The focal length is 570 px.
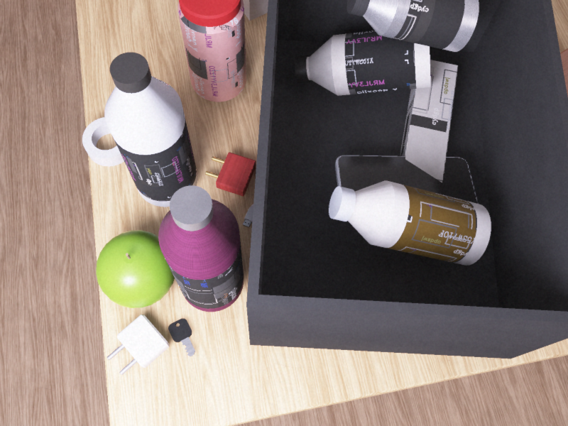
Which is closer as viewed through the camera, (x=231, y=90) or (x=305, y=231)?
(x=305, y=231)

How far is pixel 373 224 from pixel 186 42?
27.0 centimetres

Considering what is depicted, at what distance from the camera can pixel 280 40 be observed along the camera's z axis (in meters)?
0.704

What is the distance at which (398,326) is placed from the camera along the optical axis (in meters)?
0.453

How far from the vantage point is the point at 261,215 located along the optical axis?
434 mm

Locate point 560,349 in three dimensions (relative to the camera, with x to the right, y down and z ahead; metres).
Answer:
(0.278, 0.137, 0.575)

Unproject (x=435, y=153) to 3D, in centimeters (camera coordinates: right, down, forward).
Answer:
(16.1, -6.4, 60.9)

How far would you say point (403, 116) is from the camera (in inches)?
26.36

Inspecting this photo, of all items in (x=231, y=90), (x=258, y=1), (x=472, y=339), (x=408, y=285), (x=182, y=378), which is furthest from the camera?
(x=258, y=1)

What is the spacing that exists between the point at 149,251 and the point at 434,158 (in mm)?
308

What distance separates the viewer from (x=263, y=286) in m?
0.585

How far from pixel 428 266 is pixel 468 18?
0.813ft

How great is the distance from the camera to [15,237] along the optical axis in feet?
4.272

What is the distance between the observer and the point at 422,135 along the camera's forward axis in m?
0.616

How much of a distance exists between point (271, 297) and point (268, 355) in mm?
171

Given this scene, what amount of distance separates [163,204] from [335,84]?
8.92 inches

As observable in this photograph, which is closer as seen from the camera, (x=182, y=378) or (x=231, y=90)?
(x=182, y=378)

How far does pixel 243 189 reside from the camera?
0.613 m

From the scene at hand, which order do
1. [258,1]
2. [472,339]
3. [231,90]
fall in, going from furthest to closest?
[258,1], [231,90], [472,339]

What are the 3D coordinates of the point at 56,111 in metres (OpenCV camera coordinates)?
(-0.569, -0.253, 1.431)

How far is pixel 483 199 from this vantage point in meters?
0.633

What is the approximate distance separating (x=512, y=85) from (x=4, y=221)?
115.0 cm
